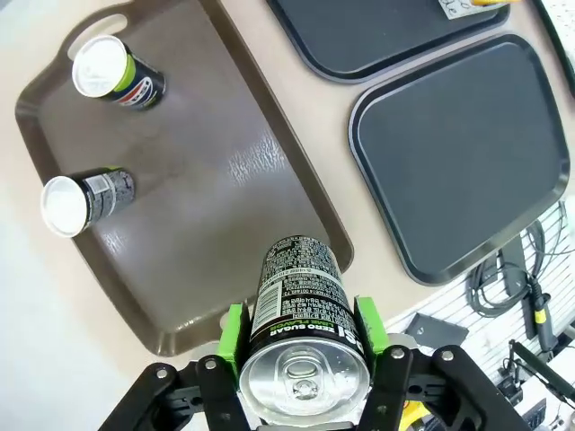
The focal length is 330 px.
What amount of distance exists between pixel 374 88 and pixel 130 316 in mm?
404

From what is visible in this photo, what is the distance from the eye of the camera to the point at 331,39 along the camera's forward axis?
32.4 centimetres

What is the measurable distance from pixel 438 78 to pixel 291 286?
0.336m

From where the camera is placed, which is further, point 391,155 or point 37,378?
point 37,378

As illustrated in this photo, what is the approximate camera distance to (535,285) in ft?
1.879

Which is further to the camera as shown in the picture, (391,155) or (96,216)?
(391,155)

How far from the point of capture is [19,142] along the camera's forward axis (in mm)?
318

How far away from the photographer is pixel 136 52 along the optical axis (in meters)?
0.309

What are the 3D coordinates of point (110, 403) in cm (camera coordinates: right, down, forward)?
(-29.4, 30.6, 42.6)

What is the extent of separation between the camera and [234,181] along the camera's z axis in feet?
1.157

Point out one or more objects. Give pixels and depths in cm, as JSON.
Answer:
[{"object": "held can", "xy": [301, 306], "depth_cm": 12.8}]

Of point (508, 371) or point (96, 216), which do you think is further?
point (508, 371)

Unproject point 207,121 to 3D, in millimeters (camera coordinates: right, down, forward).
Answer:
(-87, -107, 335)

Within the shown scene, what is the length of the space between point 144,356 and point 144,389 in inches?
14.66

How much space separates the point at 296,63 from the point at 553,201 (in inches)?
17.19

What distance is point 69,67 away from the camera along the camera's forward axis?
300 millimetres

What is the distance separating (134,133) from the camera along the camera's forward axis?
1.086 feet

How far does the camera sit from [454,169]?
36.9 centimetres
